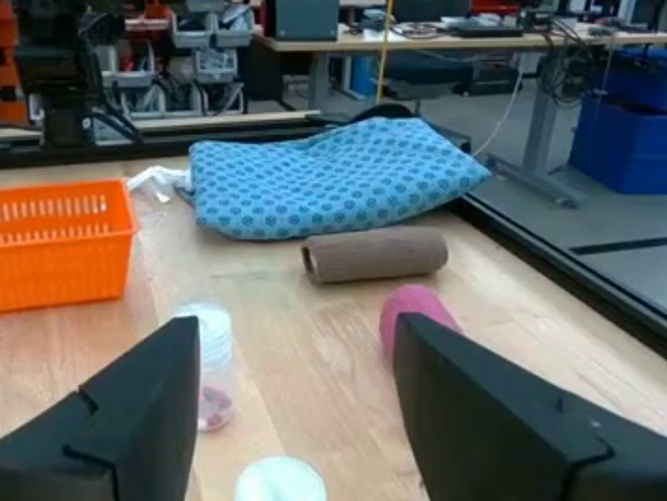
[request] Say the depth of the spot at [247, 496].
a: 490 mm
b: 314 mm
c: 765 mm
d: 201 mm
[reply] d
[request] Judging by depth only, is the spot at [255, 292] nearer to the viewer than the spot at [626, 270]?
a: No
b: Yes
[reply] b
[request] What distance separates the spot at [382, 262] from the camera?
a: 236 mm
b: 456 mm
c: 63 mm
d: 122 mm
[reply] b
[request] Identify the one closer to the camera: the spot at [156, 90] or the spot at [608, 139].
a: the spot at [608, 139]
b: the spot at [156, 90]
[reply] b
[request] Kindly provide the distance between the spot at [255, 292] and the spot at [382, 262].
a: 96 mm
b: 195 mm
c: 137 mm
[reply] a
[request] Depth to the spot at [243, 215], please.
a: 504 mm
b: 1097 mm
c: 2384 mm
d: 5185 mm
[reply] a
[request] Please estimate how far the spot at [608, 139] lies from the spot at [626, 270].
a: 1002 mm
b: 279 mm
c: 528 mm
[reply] a
